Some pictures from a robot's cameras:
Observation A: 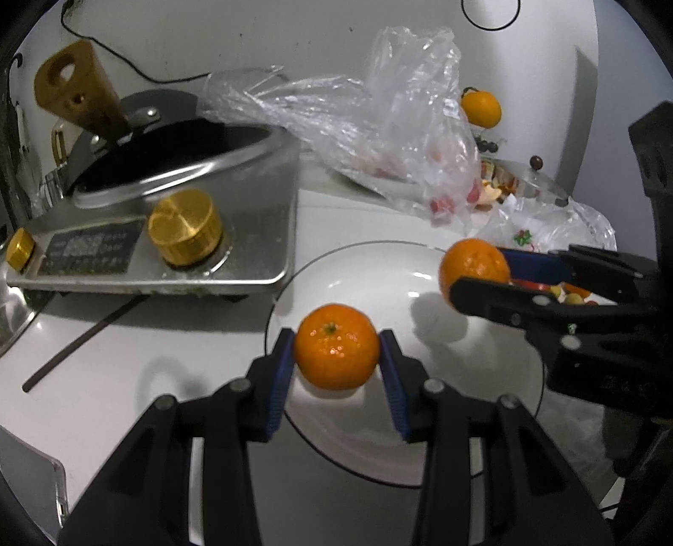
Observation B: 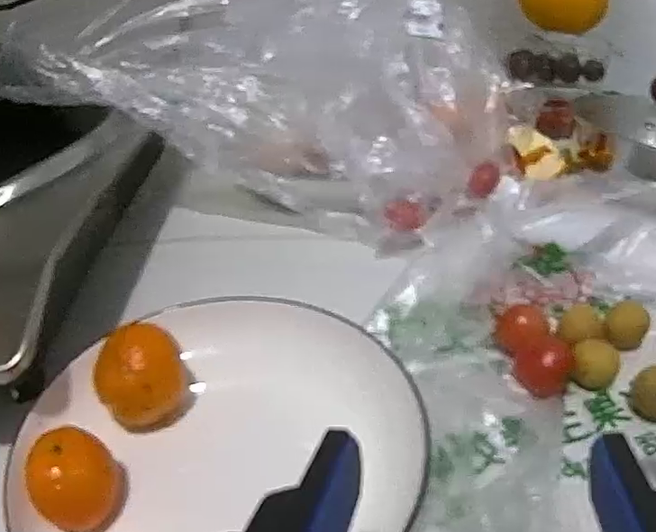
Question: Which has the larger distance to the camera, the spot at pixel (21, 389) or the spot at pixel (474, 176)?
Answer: Farther: the spot at pixel (474, 176)

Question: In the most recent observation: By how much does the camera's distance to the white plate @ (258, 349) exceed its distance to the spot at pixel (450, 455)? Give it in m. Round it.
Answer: 0.05 meters more distance.

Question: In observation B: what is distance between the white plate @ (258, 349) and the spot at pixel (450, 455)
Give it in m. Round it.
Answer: ~0.11 meters

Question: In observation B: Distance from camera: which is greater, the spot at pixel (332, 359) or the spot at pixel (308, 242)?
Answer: I think the spot at pixel (308, 242).

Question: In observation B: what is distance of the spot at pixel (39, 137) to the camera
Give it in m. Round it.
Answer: About 0.35 meters.

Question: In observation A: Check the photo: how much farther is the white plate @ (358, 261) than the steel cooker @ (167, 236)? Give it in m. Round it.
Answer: The gap is 0.10 meters.

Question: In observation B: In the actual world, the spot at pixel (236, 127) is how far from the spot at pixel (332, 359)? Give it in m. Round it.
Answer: Just about 0.21 meters.

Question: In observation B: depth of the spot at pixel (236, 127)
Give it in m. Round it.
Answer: I'd say 0.39 meters.

